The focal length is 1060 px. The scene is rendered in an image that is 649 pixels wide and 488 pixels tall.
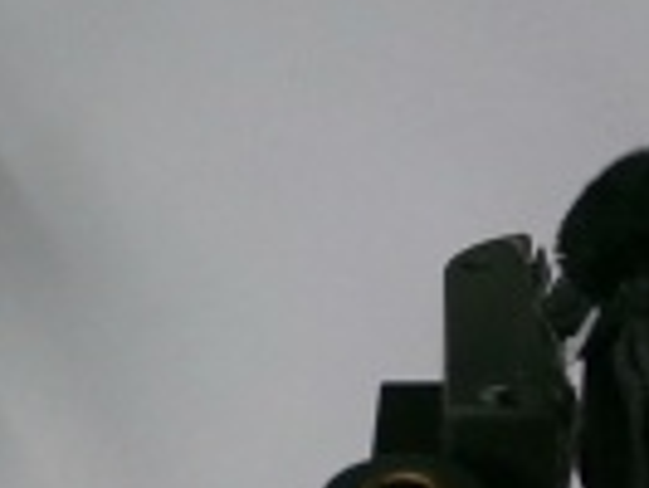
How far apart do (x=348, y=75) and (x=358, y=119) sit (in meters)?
0.022

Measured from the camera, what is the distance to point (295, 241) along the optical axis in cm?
37.7

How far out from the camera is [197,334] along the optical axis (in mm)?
371

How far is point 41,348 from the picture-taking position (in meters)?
0.388

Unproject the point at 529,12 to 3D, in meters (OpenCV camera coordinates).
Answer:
(0.078, -0.088, 0.396)

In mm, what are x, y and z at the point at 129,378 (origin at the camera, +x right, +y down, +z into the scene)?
(-65, 45, 370)

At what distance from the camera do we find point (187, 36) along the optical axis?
0.444 m

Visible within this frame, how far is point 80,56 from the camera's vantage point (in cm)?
45.7

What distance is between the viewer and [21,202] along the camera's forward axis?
16.78 inches

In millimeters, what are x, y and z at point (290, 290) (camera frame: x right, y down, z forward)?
(-11, 16, 368)

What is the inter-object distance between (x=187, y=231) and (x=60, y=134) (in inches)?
3.16

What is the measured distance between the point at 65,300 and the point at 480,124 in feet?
0.531

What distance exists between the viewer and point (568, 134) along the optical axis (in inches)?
14.34

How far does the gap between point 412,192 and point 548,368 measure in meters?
0.287

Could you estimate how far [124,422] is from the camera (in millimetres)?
362

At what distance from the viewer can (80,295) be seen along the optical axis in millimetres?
394

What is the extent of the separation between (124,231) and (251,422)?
97mm

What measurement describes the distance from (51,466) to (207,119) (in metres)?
0.141
